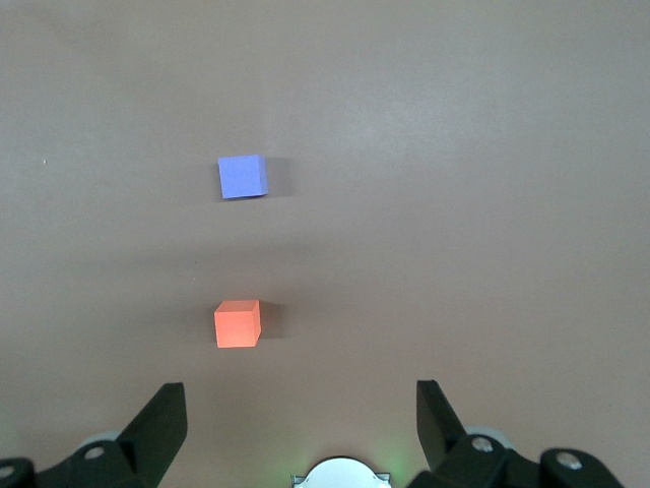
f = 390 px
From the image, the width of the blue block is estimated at 6.9 centimetres.
